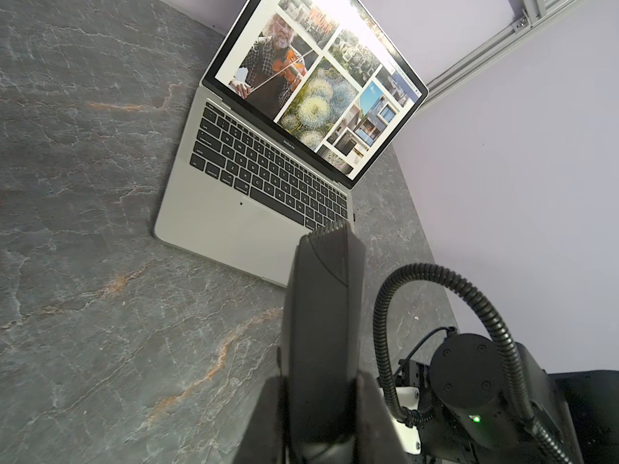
> Which is at a greater distance from the camera, pixel (475, 219) or pixel (415, 427)? Answer in JSON.
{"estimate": "pixel (475, 219)"}
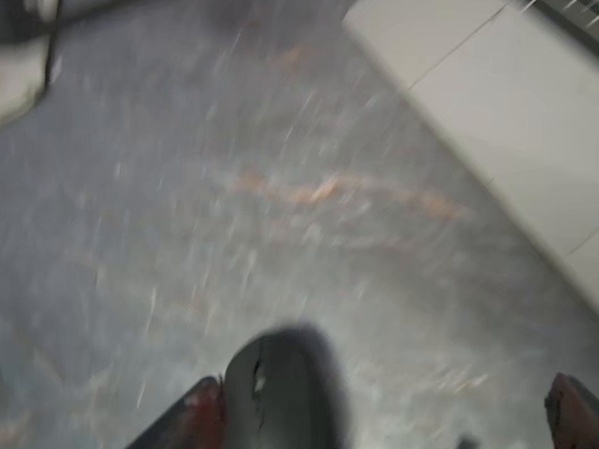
> Which is at a greater distance from the camera, pixel (430, 271) or pixel (5, 241)? Answer in JSON.
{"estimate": "pixel (5, 241)"}
